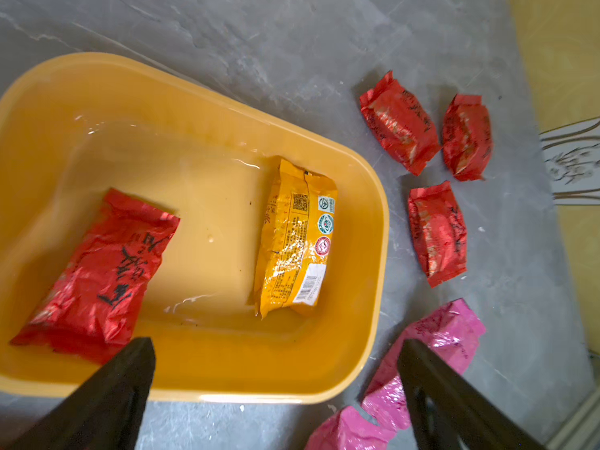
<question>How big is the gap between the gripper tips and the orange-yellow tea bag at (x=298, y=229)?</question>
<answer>My estimate: 116 mm.</answer>
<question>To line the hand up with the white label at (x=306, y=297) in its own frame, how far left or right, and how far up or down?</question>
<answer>The alignment correction needed for the white label at (x=306, y=297) in the tool frame is 29 mm to the right and 81 mm down.</answer>
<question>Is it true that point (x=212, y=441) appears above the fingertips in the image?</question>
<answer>No.</answer>
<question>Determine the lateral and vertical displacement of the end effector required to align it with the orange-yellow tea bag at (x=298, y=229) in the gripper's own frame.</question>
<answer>Go 20 mm to the right and 23 mm down.</answer>
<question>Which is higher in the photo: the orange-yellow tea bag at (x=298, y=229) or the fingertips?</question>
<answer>In the photo, the orange-yellow tea bag at (x=298, y=229) appears higher than the fingertips.</answer>
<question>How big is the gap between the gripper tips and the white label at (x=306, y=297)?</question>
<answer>My estimate: 135 mm.</answer>
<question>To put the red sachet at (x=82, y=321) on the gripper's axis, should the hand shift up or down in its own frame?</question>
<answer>For pointing at the red sachet at (x=82, y=321), the required vertical shift in gripper coordinates is down.</answer>
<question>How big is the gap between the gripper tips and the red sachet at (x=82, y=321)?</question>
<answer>My estimate: 120 mm.</answer>
